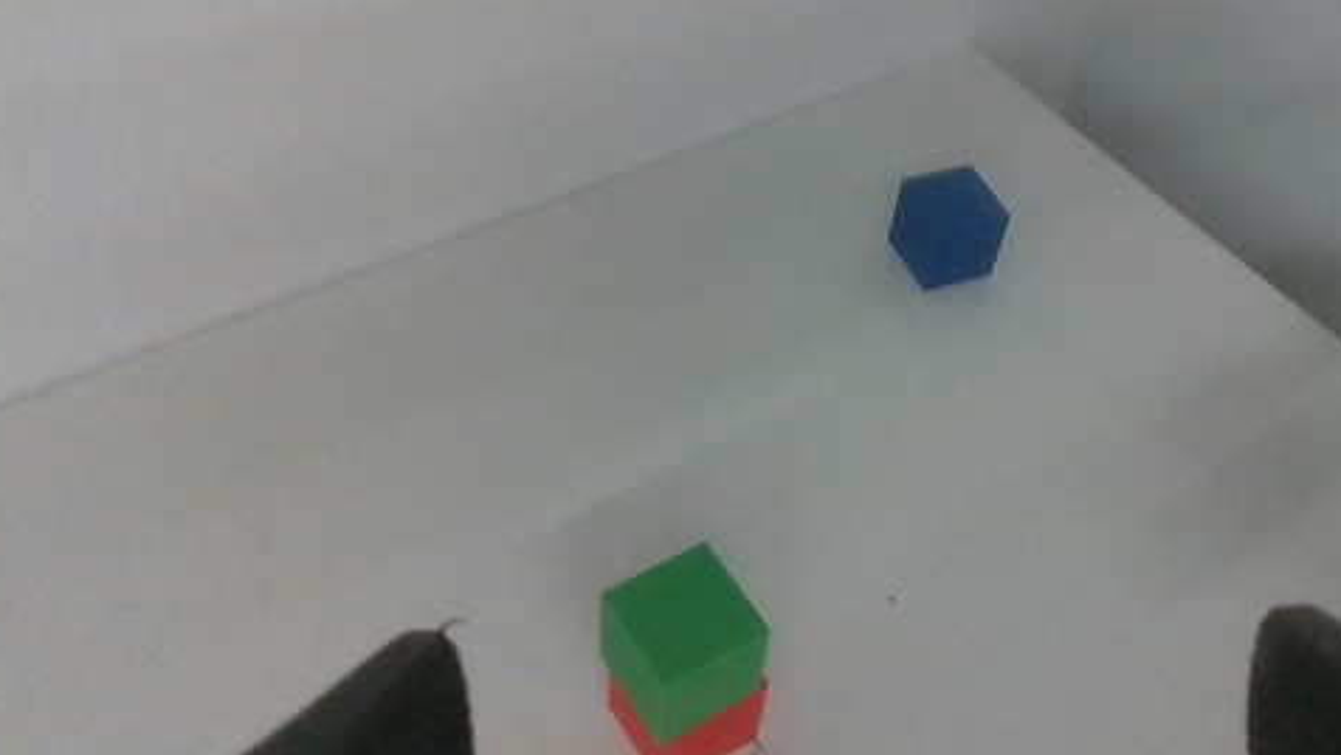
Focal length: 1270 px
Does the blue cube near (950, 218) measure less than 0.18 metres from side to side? Yep.
